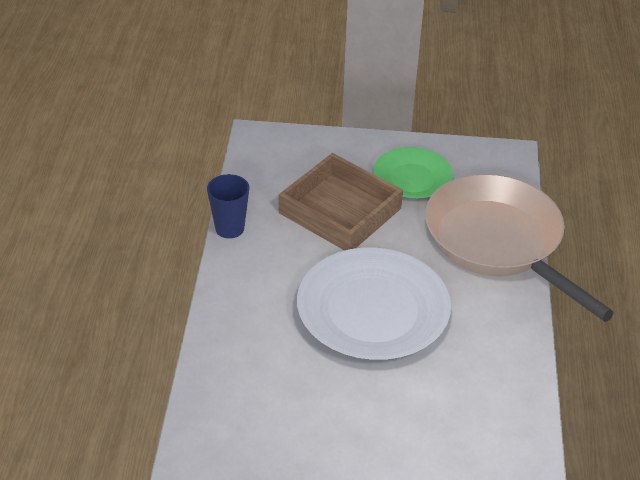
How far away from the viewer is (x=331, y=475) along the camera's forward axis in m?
1.619

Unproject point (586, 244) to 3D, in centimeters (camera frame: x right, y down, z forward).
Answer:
(75.4, 1.3, 320.3)

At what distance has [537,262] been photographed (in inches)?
74.10

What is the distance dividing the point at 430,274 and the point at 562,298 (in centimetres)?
125.4

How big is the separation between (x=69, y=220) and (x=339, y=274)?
152.6cm

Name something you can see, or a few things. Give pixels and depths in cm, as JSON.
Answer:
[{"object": "pan", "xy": [502, 230], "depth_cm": 199.6}, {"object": "tray", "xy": [340, 202], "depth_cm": 204.2}]

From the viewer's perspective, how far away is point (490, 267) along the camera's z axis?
1.875m

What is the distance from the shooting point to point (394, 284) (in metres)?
1.894

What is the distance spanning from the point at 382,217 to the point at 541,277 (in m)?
0.294

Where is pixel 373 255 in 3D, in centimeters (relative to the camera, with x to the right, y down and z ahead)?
(9.1, 2.6, 192.2)

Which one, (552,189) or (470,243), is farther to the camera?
(552,189)

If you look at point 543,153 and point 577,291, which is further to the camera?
point 543,153

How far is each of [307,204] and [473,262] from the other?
335mm

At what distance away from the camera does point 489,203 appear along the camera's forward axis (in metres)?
2.048

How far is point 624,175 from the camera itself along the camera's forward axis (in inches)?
134.97

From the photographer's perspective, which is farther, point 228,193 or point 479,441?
point 228,193

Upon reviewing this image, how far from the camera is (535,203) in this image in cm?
201.9

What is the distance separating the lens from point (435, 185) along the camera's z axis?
207.5 centimetres
